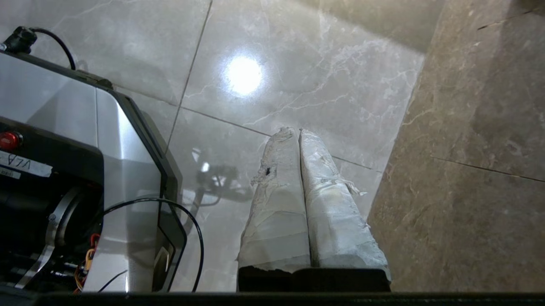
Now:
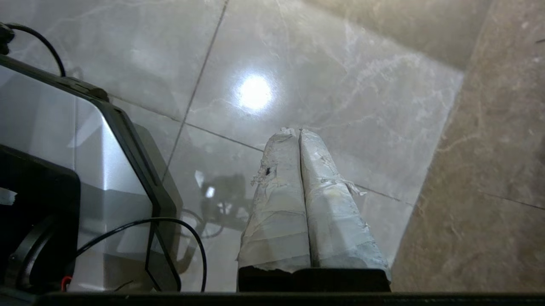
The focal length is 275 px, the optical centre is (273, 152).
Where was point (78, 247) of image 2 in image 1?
[105, 208]
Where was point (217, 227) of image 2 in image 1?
[214, 198]
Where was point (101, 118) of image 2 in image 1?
[117, 105]
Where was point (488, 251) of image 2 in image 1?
[435, 204]
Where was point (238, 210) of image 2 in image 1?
[231, 182]
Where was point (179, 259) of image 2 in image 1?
[181, 225]
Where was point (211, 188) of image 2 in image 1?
[206, 164]
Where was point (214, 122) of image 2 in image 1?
[207, 105]
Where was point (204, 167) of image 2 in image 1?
[199, 145]
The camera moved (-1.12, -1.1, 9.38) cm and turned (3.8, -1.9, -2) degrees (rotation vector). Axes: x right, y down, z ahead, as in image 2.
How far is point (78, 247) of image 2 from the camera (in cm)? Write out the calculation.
Match in image 1: (105, 208)
Lens distortion: small
With the camera's turn undone = (105, 208) rotated by (-3.8, 1.9, 2) degrees = (113, 220)
Disparity in x = 113 - 78 = 35 px
Pixels from centre = 113 - 273 = -160 px
Depth = (focal length * move right - pixels from centre * move ahead) / disparity = (275 * (-1.12) - (-160) * 9.38) / 35 = (-308 - (-1500.8)) / 35 = 1192.8 / 35 = 34.1 cm
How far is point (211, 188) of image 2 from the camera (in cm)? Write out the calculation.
Match in image 1: (206, 164)
Lens distortion: small
With the camera's turn undone = (206, 164) rotated by (-3.8, 1.9, 2) degrees = (215, 180)
Disparity in y = 180 - 188 = -8 px, too small to triangulate
Depth by eye ~ 60.2 cm
